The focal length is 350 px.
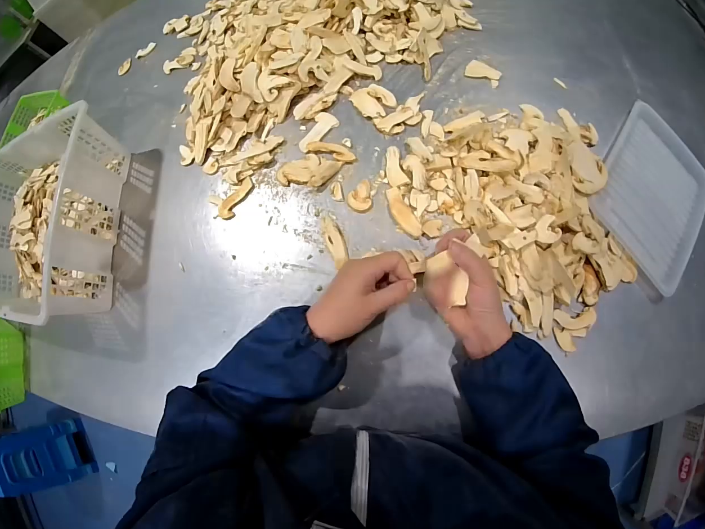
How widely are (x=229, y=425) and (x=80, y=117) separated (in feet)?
1.615

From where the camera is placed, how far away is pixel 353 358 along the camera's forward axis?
42.3cm

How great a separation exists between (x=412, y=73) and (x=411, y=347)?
1.314 ft

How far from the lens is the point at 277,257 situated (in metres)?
0.462

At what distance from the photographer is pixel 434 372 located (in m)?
0.409

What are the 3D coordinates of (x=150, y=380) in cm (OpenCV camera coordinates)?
(-32.1, 18.6, 46.5)

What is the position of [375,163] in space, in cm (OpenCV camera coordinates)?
(3.1, -13.8, 45.9)

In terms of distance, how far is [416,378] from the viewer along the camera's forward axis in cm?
41.3

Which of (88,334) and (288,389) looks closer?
(288,389)

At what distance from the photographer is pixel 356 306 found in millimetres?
336

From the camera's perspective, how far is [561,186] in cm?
38.8

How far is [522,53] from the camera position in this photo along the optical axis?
45.4 centimetres

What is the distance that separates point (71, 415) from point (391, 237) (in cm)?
205.6

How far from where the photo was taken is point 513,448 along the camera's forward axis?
0.984 feet

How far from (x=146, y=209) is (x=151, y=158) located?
10.1cm

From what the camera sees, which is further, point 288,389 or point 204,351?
point 204,351

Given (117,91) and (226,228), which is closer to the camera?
(226,228)

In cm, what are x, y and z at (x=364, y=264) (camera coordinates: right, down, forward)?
(1.3, 0.0, 35.2)

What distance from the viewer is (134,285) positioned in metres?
0.499

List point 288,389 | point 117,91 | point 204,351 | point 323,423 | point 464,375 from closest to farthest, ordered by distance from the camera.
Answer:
1. point 288,389
2. point 464,375
3. point 323,423
4. point 204,351
5. point 117,91

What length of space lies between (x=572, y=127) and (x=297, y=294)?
1.562 ft

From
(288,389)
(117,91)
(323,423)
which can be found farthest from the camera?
(117,91)

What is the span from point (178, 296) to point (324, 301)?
27.5cm
